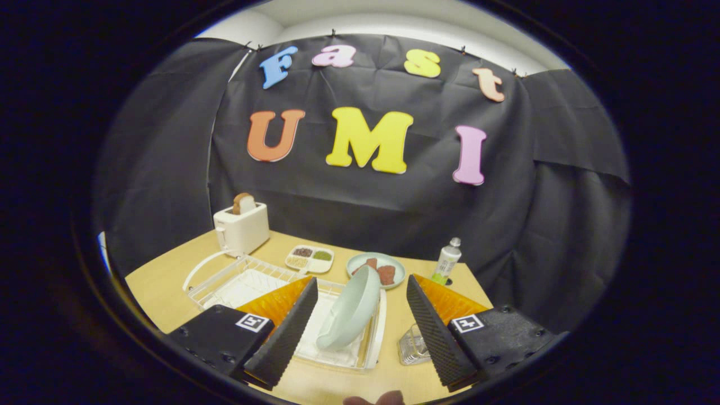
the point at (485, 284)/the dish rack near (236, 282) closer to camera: The dish rack near (236, 282).
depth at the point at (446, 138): 70.1 cm.
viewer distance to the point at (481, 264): 79.9 cm.
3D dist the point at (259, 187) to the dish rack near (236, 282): 59.0 cm.
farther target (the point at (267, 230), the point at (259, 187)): The point at (259, 187).
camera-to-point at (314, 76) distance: 64.1 cm.
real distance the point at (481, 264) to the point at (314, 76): 143.9 cm.
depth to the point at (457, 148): 70.2 cm.
